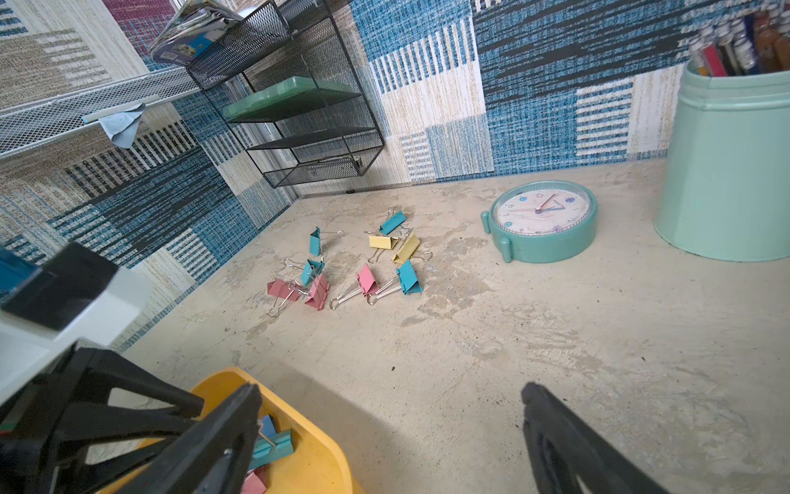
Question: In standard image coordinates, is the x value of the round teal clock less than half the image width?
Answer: no

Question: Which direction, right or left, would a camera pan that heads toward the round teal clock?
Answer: right

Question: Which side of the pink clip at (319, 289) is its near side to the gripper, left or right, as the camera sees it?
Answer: right

